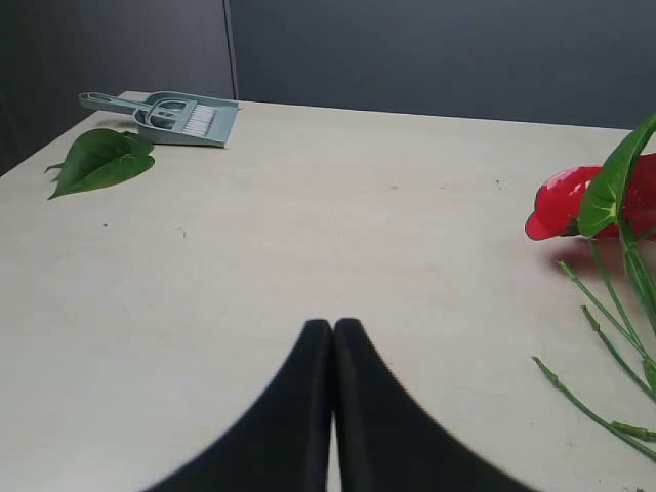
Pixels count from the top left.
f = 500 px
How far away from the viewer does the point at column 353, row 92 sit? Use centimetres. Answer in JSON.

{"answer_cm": 91.8}

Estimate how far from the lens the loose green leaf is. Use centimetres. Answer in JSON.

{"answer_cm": 50.5}

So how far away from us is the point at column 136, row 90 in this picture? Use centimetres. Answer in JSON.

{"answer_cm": 103.4}

